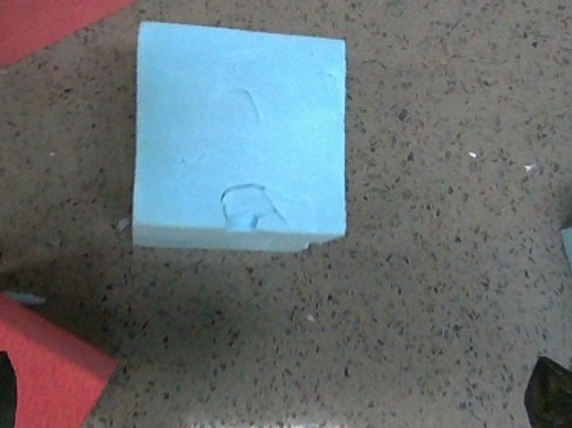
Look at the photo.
From the lens, point x=101, y=122 is about 8.8 inches away.
The additional distance from the camera to point x=359, y=291, beyond point x=66, y=396, is 3.6 inches.
Point x=173, y=282 appears at a camera distance of 8.6 inches.
Checking point x=569, y=407 against point x=247, y=390, the farther from the camera turns out to be point x=247, y=390.
The distance between the camera and point x=421, y=14 comes out to 10.6 inches.
Measured in 3D, the distance from point x=101, y=122 to point x=247, y=390 is 4.4 inches.
The 3D distance between point x=173, y=282 and point x=66, y=396 comes to 3.0 inches.
